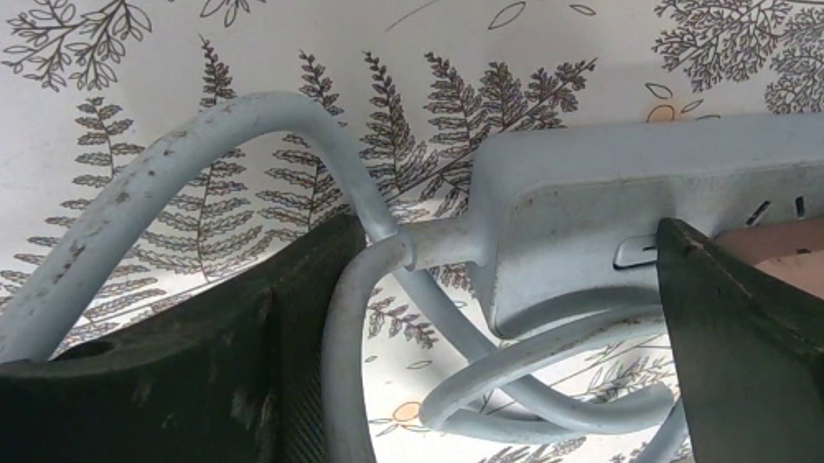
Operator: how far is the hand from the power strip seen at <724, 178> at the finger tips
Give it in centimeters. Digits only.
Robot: 5.1
